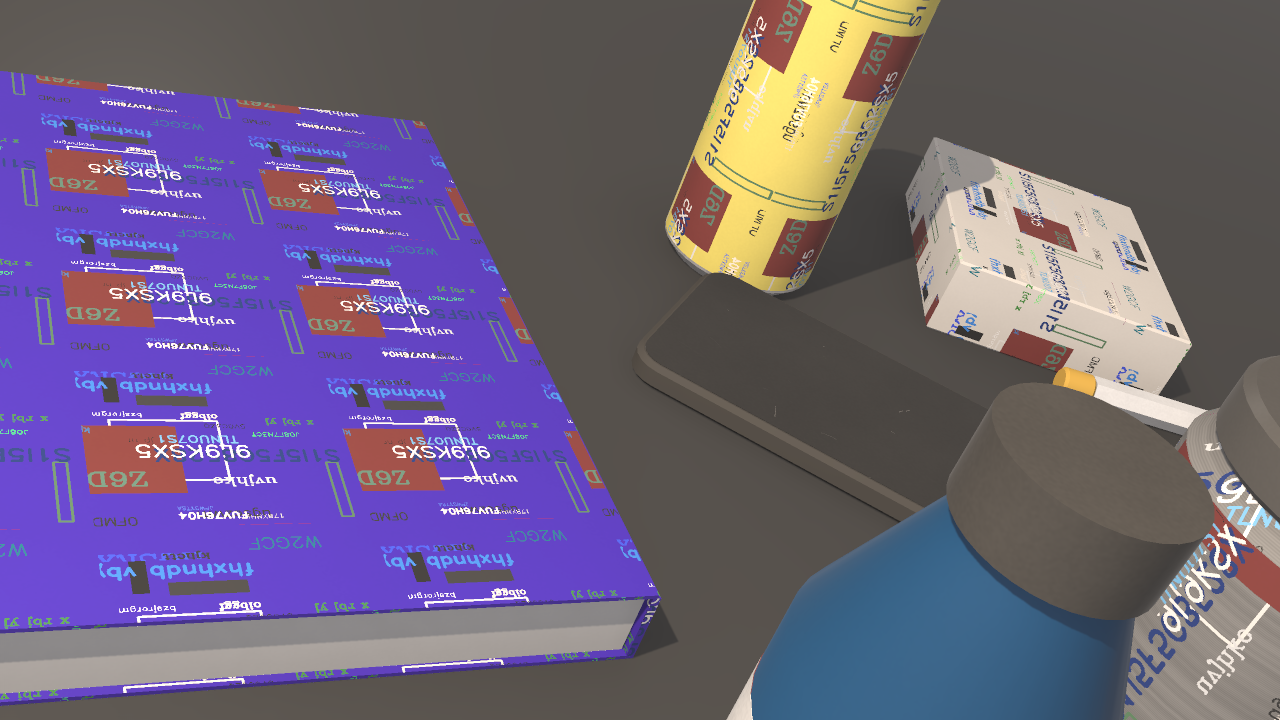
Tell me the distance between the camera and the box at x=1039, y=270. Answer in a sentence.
It's 50.0 cm away.
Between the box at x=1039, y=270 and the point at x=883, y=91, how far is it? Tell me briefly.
10.4 cm or so.
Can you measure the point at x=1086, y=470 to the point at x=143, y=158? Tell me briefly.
Just about 28.8 cm.
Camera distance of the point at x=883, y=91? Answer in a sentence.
It's about 43.8 cm away.
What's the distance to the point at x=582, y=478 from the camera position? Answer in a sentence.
I'd say 33.5 cm.
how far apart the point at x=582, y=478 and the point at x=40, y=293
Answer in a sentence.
The distance is about 13.0 cm.
